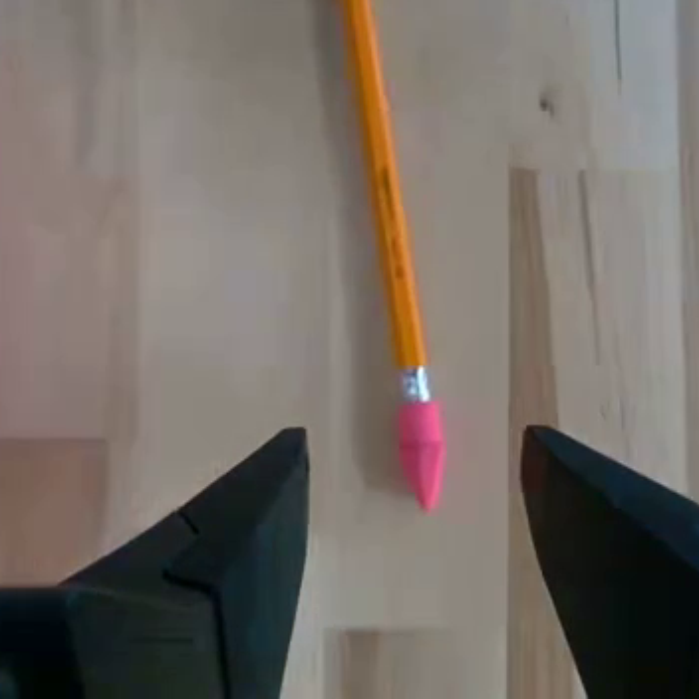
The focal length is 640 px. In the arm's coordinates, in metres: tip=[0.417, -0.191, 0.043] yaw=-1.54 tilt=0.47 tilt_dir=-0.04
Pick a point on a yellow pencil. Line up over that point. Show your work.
Yellow pencil: pixel (419, 410)
Spot straight below the gripper: (397, 440)
Gap right in the image ≈ 0.005 m
Gap up in the image ≈ 0.007 m
Image right, in the arm's axes = (cos(yaw), sin(yaw)) = (cos(-1.54), sin(-1.54)) = (0.031, -1.000)
Image up, in the arm's axes = (-sin(yaw), cos(yaw)) = (1.000, 0.031)
Move = gap right * image right + gap up * image up = 0.005 * (0.031, -1.000) + 0.007 * (1.000, 0.031) = (0.007, -0.005) m
New position = tip + move = (0.417, -0.191) + (0.007, -0.005) = (0.424, -0.196) m
Length of the move = sqrt(0.007^2 + (-0.005)^2) = 0.009 m
Lined up already (within 0.02 m)? 0.009 < 0.02, so yes
